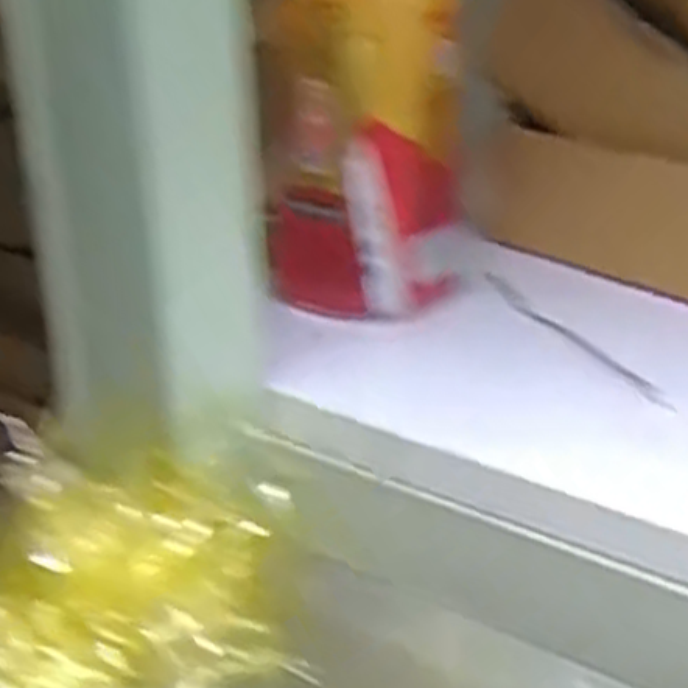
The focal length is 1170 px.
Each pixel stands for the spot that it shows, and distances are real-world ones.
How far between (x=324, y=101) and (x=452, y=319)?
3.87 inches

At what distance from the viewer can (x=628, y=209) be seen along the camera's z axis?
51.5cm

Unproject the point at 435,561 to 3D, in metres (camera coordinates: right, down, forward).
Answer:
(0.035, 0.083, 0.441)

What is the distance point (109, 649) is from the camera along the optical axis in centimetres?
31.9

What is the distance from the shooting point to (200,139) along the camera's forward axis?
331 millimetres

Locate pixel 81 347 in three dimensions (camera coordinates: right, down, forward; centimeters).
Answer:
(-8.2, 0.2, 38.4)

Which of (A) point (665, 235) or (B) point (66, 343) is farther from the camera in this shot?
(A) point (665, 235)

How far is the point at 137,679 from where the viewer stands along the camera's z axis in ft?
1.068

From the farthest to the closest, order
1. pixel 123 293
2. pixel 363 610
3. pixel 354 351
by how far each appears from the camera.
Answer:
1. pixel 363 610
2. pixel 354 351
3. pixel 123 293

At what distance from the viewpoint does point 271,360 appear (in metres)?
0.437

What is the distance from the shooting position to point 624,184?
0.514 meters

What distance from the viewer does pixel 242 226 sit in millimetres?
360

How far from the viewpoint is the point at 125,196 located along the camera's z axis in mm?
336

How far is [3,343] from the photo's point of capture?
3.646 ft

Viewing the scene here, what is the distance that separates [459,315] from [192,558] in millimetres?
175

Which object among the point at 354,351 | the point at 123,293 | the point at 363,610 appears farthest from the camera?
the point at 363,610

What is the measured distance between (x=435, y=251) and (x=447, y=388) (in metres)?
0.063

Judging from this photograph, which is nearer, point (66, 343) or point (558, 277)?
point (66, 343)

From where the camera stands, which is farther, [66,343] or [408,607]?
[408,607]

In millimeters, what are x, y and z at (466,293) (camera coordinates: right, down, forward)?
(50, -20, 478)

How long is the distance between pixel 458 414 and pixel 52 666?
0.242m

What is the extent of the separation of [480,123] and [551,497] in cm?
26.2

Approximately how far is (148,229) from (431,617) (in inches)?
17.02
